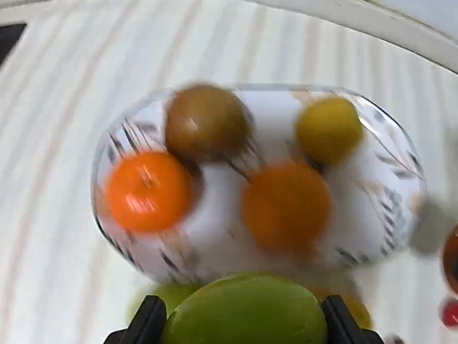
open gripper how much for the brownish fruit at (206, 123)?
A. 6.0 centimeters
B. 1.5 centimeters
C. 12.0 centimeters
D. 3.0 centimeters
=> A. 6.0 centimeters
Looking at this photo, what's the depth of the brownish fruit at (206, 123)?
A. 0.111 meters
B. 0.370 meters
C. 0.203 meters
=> C. 0.203 meters
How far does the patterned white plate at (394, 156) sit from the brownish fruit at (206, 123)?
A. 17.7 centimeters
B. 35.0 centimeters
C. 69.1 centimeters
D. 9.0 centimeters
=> A. 17.7 centimeters
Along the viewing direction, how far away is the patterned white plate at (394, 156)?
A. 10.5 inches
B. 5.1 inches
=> A. 10.5 inches
